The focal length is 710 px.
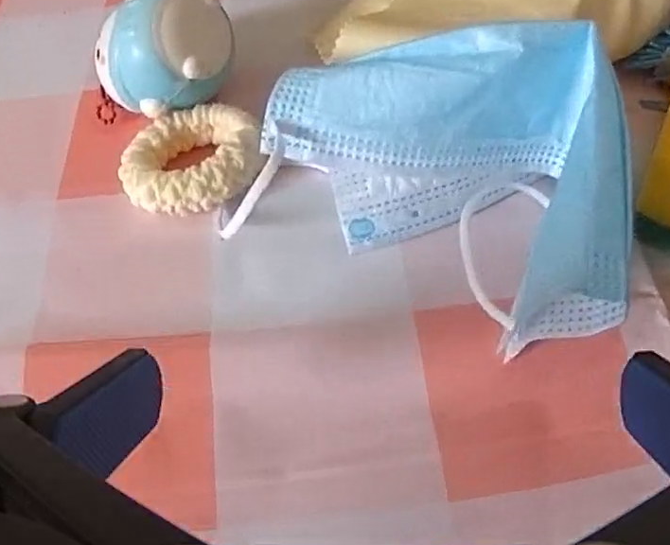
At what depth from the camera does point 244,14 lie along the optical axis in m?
0.276

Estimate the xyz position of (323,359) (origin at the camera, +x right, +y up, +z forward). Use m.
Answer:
(-0.003, -0.023, 0.185)

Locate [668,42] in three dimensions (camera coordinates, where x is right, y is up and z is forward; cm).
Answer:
(12.6, 8.6, 23.6)

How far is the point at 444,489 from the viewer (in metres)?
0.162

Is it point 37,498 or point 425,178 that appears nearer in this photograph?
point 37,498

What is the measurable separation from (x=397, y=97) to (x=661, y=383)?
10.2 centimetres

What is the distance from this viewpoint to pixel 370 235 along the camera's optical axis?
205 mm

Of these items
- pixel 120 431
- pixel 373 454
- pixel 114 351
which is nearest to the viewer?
pixel 120 431

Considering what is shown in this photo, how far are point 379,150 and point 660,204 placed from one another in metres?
0.081

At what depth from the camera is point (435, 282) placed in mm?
197

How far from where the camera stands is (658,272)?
0.192m

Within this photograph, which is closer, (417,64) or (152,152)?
(417,64)

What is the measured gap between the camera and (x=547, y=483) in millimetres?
160

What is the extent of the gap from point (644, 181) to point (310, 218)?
0.099 meters

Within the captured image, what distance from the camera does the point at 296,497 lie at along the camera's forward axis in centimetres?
16.3

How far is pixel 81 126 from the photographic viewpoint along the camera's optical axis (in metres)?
0.242

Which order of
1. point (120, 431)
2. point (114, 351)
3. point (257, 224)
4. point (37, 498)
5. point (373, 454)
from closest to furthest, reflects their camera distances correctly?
point (37, 498), point (120, 431), point (373, 454), point (114, 351), point (257, 224)

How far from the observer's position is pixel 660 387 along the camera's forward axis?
12.1cm

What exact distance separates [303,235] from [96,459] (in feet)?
0.357

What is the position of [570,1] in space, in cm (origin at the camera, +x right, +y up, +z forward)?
(7.8, 8.9, 21.2)

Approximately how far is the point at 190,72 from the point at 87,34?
9.4 cm

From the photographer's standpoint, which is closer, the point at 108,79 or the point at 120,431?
the point at 120,431

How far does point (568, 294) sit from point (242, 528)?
0.302 feet
